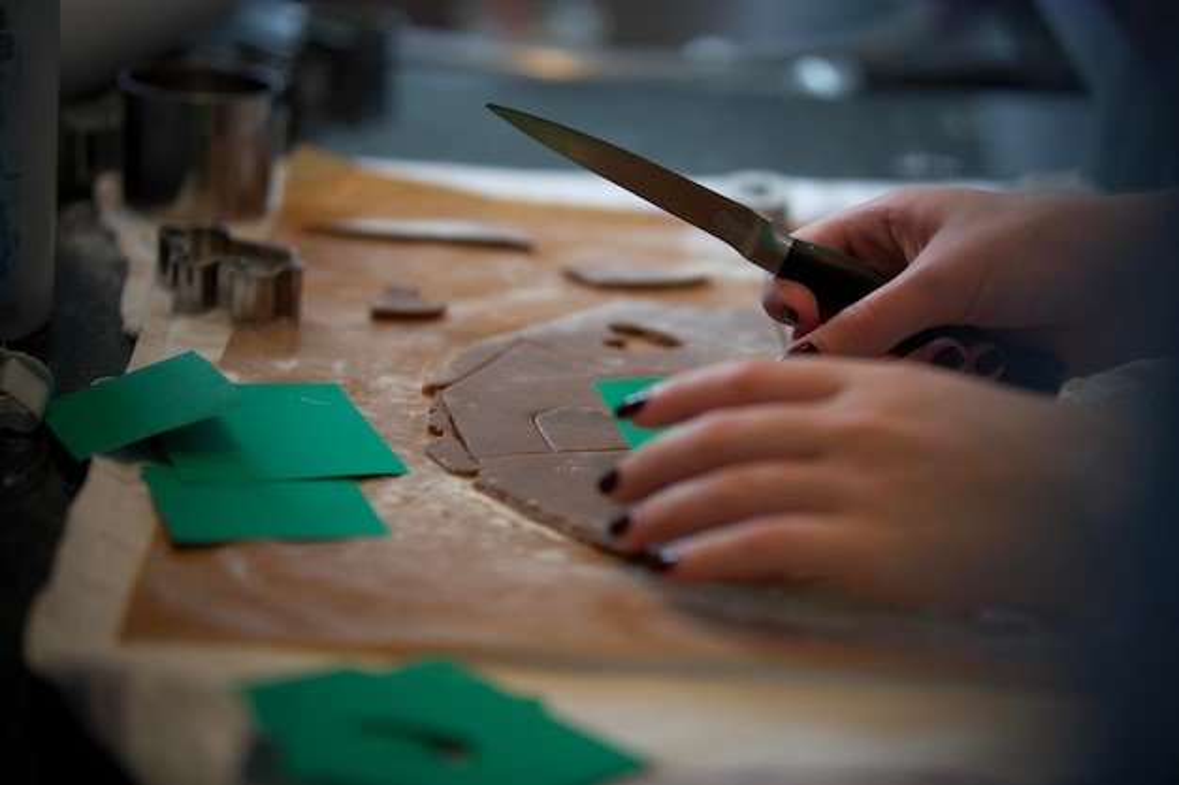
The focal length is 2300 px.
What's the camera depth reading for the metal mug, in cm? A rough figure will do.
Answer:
Roughly 99 centimetres.
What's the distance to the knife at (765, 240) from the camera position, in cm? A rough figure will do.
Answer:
83 centimetres from the camera.
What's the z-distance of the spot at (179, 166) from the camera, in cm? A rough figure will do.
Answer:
It's about 100 centimetres away.
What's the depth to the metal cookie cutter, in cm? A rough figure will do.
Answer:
90 centimetres, roughly.
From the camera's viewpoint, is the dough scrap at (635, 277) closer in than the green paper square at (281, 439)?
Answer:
Nope.
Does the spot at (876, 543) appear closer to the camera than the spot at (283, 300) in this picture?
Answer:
Yep.
